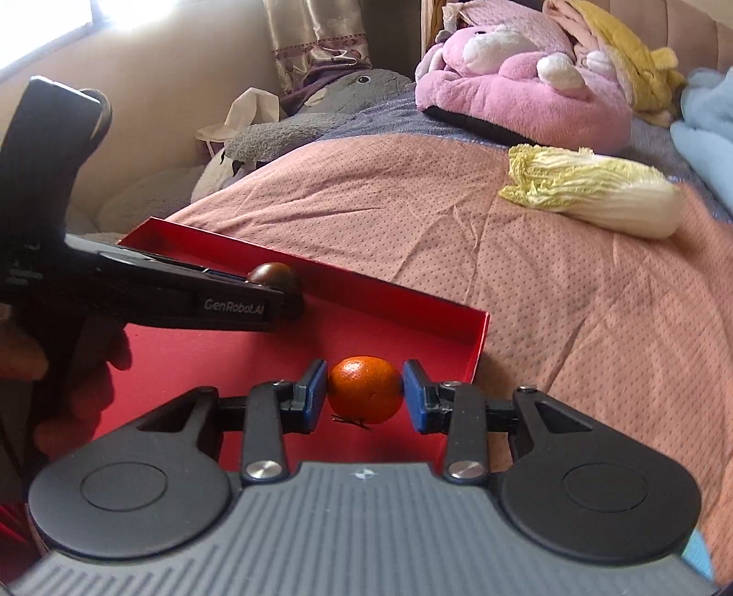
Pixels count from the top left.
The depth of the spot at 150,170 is 99.9 cm.
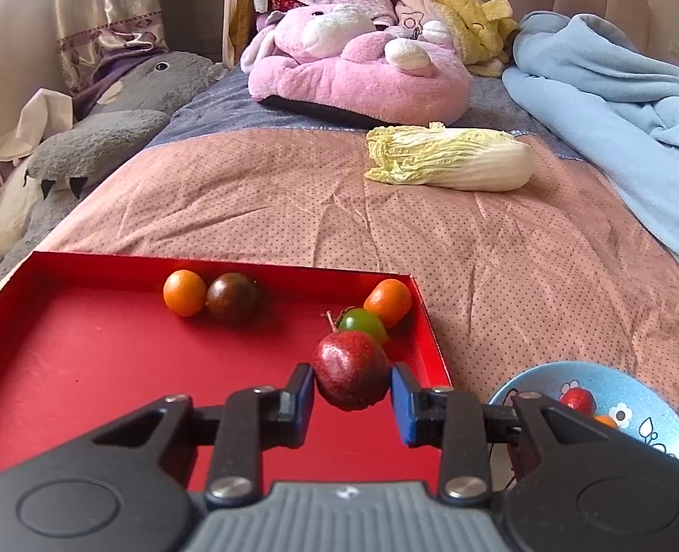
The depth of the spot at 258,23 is 104.7 cm.
